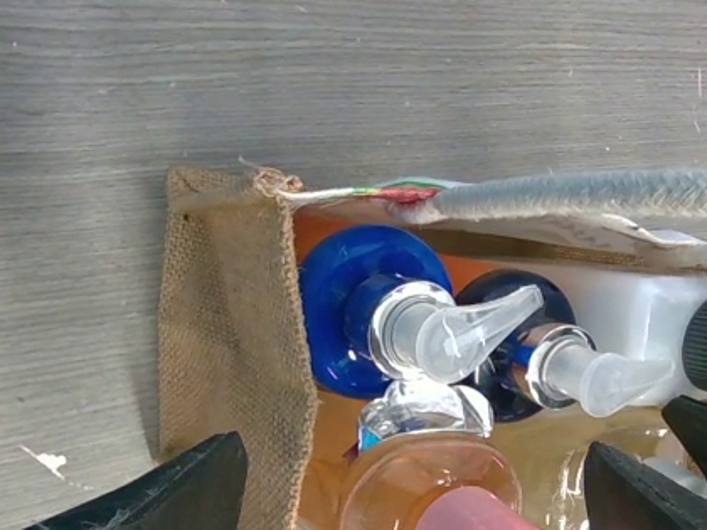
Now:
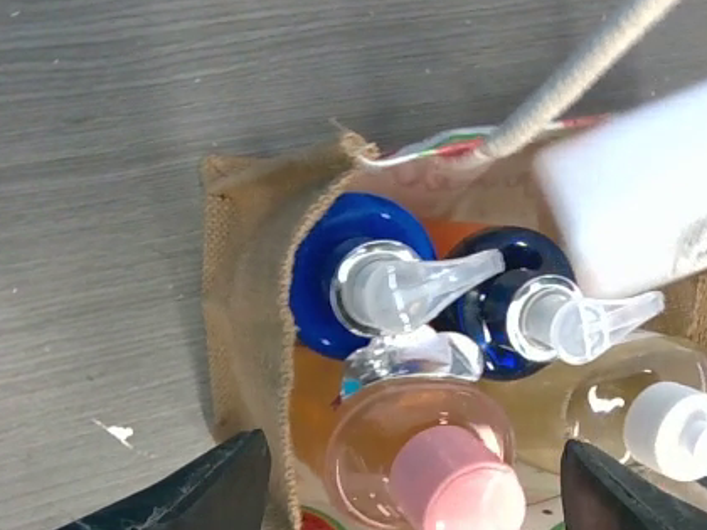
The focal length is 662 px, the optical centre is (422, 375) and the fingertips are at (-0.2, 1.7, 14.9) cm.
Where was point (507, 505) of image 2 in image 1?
out of view
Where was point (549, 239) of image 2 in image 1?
[557, 288]
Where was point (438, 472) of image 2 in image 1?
out of view
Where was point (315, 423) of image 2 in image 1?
[322, 475]
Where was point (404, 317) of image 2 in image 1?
[457, 363]
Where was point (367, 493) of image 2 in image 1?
out of view
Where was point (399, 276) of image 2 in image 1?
[449, 320]
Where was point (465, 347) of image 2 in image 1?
[474, 400]
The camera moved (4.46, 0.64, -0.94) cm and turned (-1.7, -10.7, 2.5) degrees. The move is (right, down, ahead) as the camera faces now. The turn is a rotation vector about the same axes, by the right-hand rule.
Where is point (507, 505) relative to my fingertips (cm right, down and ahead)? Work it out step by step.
In image 1: out of view, so can't triangulate
Estimated depth ≈ 17.2 cm
Right of the camera = (x − centre x) × depth ÷ focal length = (507 − 422) × 17.2 ÷ 662 = 2.2 cm
Down from the camera = (y − centre y) × depth ÷ focal length = (505 − 375) × 17.2 ÷ 662 = 3.4 cm
Offset = (right, down, depth) − fingertips = (2.2, 3.4, 17.2) − (-0.2, 1.7, 14.9) = (2.4, 1.7, 2.3) cm
Between the fingers? no
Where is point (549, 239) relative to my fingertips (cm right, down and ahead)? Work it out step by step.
In image 1: (557, 288)
Lens distortion: small
Without the rotation = (557, 288) rotated by (1.7, 10.7, -2.5) degrees = (689, 253)
Parallax in x = 689 − 549 = 140 px
Pixels from centre = 689 − 422 = 267 px
Depth = (focal length × move right − pixels from centre × move ahead) ÷ parallax = (662 × 4.46 − 267 × (-0.94)) ÷ 140 = (2952.52 − (-250.98)) ÷ 140 = 3203.5 ÷ 140 = 22.9 cm
Right of the camera = (x − centre x) × depth ÷ focal length = (549 − 422) × 22.9 ÷ 662 = 4.4 cm
Down from the camera = (y − centre y) × depth ÷ focal length = (239 − 375) × 22.9 ÷ 662 = -4.7 cm
Offset = (right, down, depth) − fingertips = (4.4, -4.7, 22.9) − (-0.2, 1.7, 14.9) = (4.6, -6.4, 8.0) cm
Between the fingers? no
